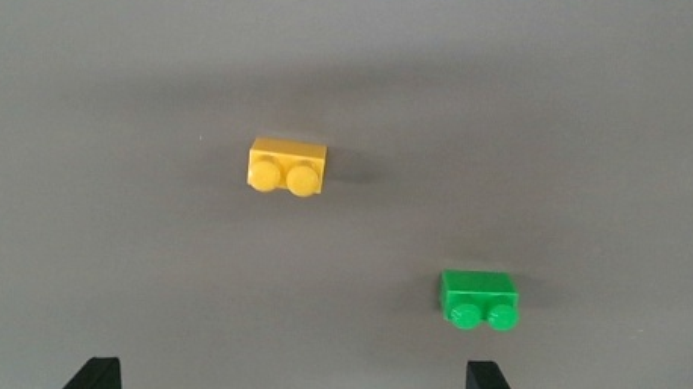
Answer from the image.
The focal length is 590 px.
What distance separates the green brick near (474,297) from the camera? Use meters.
Depth: 0.521 m.
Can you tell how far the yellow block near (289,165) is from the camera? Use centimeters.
The yellow block near (289,165) sits about 48.5 cm away.
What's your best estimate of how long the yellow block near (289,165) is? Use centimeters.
Somewhere around 6.1 cm.
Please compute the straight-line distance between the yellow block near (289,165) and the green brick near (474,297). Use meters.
Straight line: 0.203 m.
